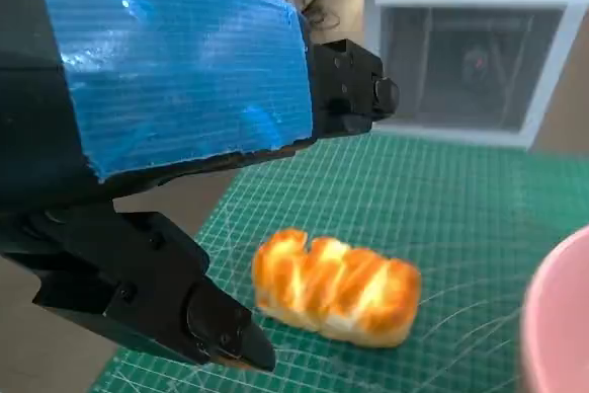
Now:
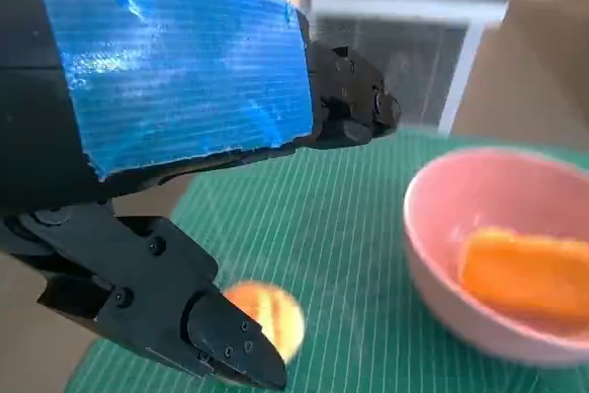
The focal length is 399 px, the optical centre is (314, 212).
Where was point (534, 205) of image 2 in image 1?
out of view
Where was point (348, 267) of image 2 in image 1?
[425, 359]
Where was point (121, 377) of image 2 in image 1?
out of view
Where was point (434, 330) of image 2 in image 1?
out of view
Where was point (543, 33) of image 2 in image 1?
out of view
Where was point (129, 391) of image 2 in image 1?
out of view
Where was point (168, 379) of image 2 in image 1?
out of view
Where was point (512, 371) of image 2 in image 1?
out of view
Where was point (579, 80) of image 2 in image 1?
out of view
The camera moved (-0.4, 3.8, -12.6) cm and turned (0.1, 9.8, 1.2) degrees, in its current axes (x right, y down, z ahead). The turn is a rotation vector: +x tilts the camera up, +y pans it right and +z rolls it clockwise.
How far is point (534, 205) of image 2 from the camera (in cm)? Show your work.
Same point in image 1: out of view, so can't triangulate
Depth ≈ 35.5 cm
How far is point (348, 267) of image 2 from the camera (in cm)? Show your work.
Same point in image 1: (425, 359)
Lens distortion: small
Without the rotation = (425, 359) rotated by (-0.1, -9.8, -1.2) degrees = (357, 353)
Shift in y = 353 - 267 = 86 px
Pixels from centre = 353 - 212 = 141 px
Depth = (focal length * move down - pixels from centre * move ahead) / shift = (399 * 3.8 - 141 * (-12.6)) / 86 = (1516.2 - (-1776.6)) / 86 = 3292.8 / 86 = 38.3 cm
